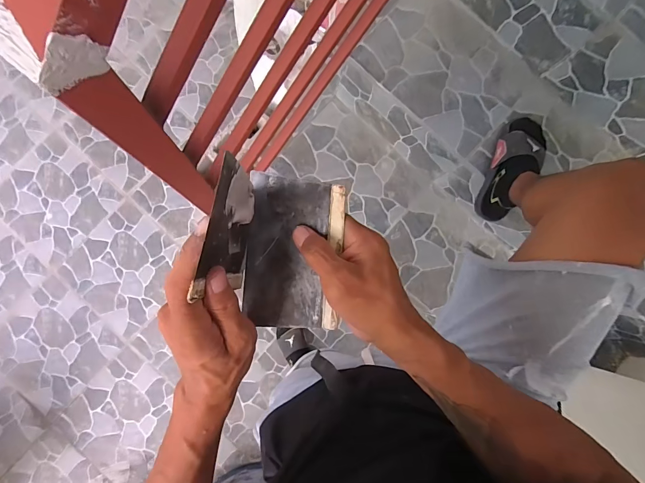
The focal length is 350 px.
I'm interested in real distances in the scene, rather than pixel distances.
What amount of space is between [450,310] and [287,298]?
0.32m

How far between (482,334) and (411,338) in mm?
228

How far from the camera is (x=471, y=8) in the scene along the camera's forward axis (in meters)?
0.87

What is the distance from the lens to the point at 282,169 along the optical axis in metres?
1.00

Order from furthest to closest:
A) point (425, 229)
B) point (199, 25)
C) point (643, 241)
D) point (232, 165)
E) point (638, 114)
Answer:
point (425, 229) > point (638, 114) > point (643, 241) > point (199, 25) > point (232, 165)

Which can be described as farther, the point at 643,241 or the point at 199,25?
the point at 643,241

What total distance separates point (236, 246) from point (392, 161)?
2.786 feet

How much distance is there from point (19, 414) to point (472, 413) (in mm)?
1503

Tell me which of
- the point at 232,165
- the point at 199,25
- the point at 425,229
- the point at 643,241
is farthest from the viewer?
the point at 425,229

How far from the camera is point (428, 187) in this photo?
1.05 metres

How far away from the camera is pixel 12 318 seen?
3.800ft

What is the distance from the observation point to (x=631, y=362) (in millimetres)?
1026

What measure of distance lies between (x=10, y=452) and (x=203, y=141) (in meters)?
1.37

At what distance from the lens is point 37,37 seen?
223mm

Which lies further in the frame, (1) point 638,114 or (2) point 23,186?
(2) point 23,186

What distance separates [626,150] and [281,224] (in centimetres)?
94.9

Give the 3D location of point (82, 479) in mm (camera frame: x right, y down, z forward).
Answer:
(-840, 830, 1130)

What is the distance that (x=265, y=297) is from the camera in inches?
12.18

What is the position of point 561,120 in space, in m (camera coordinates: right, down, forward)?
(0.578, -0.295, 0.912)

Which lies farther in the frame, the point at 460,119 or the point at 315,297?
the point at 460,119

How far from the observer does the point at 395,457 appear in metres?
0.31

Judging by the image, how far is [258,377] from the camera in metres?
1.25

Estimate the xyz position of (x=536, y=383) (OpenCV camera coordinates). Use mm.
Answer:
(239, 162, 413)
